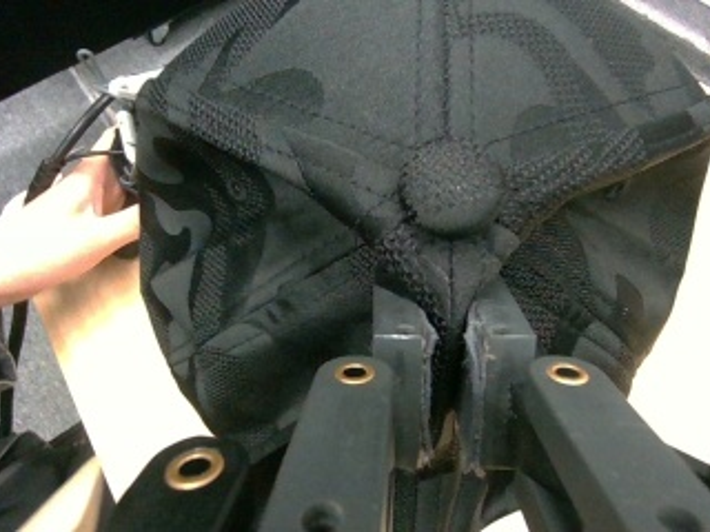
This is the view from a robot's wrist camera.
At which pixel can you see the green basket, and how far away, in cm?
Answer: I can't find the green basket in this picture.
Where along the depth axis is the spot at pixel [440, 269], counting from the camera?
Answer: Around 9 cm.
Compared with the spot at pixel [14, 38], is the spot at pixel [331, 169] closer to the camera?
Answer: Yes.
